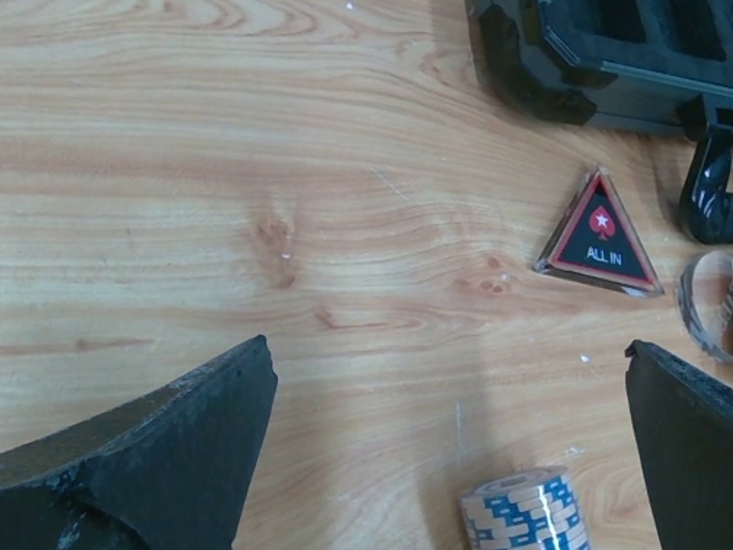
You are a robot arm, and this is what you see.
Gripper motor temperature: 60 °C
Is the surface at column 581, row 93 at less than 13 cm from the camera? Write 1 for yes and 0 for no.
0
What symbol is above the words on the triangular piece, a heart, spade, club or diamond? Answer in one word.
Spade
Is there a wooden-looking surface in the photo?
Yes, the surface has a wood grain look.
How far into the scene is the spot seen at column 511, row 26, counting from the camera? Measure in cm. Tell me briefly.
Somewhere near 25.8 cm.
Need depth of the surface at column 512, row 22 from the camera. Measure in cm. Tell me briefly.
It's 25.6 cm away.
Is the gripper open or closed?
It is open.
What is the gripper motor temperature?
60 °C
